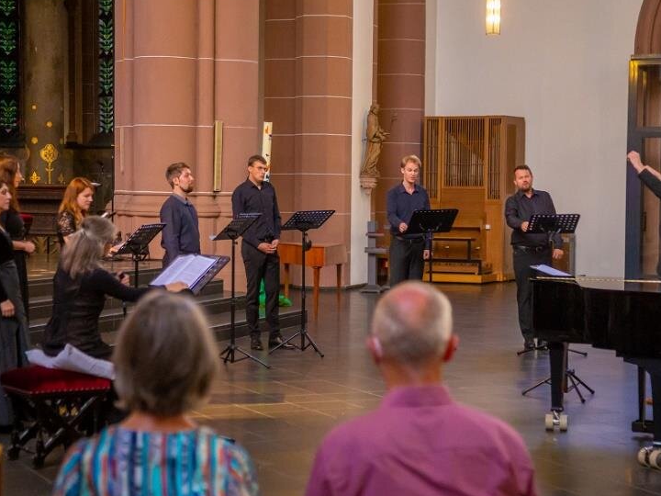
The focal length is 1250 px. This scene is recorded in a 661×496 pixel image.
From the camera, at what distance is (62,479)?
268cm

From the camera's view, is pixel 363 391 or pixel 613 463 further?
pixel 363 391

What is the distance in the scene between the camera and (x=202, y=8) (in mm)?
13774

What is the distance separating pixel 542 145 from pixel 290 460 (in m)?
12.6

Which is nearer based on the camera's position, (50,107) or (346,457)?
(346,457)

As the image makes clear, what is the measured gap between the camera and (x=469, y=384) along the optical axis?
948cm

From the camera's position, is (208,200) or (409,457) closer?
(409,457)

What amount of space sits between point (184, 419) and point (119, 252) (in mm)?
6198

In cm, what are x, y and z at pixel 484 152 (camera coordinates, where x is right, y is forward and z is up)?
(225, 1826, 140)

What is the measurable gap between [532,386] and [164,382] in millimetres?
7085

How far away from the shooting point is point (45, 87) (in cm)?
1920

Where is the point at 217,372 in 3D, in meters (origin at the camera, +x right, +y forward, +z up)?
(-0.24, 2.68, -0.27)

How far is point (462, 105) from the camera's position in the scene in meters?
19.2

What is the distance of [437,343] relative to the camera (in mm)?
2691

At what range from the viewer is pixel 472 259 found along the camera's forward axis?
59.2ft

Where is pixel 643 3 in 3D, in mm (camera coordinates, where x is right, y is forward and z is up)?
(4500, 17930, 3522)

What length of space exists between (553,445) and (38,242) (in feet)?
38.9

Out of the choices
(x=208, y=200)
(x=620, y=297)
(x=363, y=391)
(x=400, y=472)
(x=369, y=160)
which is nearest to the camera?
(x=400, y=472)

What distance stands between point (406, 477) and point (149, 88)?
1139 centimetres

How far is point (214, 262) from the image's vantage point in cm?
753

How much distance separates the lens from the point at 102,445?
2663 millimetres

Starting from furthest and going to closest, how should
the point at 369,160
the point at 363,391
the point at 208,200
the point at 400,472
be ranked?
the point at 369,160 > the point at 208,200 > the point at 363,391 > the point at 400,472

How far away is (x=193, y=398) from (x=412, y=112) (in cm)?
1626
